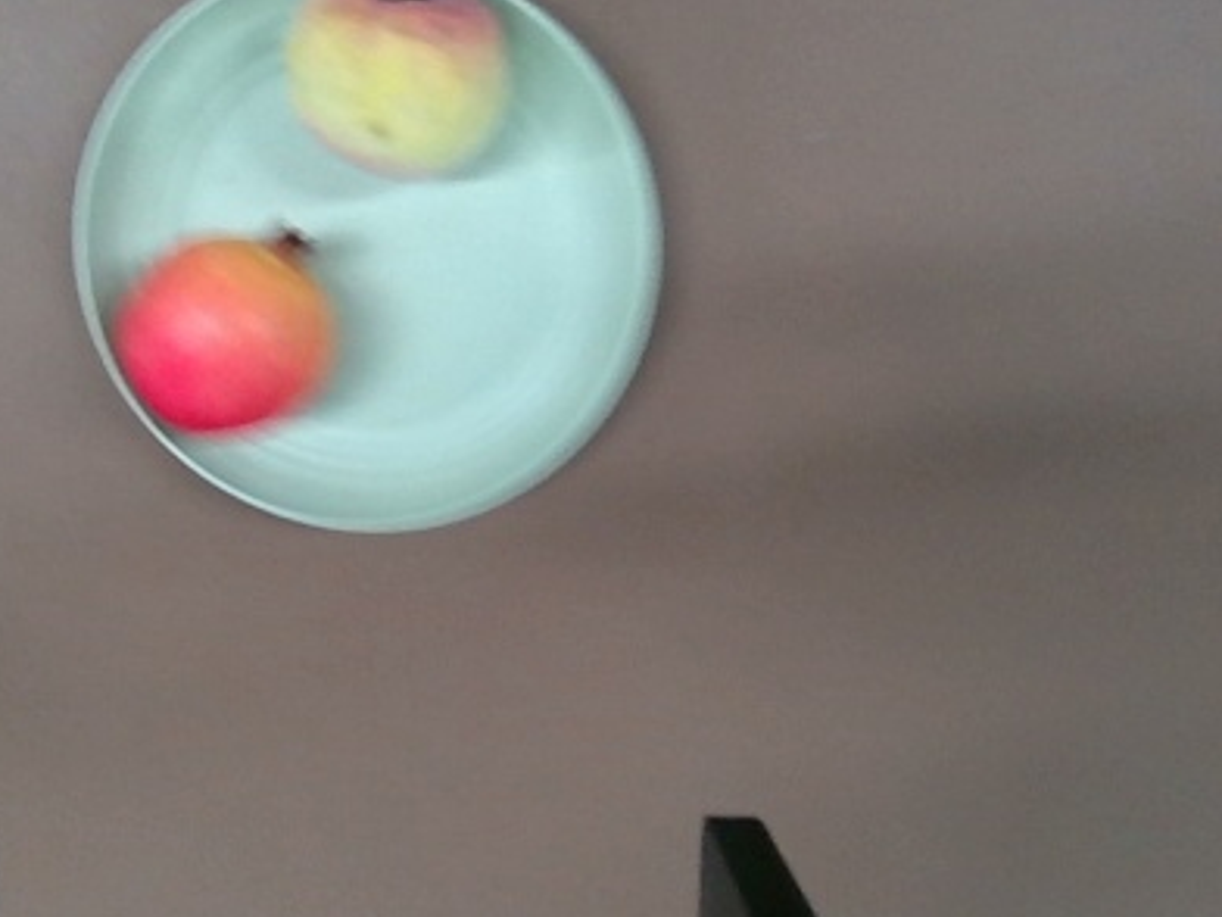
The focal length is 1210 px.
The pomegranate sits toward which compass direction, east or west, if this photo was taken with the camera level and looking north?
west

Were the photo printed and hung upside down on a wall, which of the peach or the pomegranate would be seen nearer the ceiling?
the pomegranate

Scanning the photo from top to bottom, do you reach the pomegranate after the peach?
yes

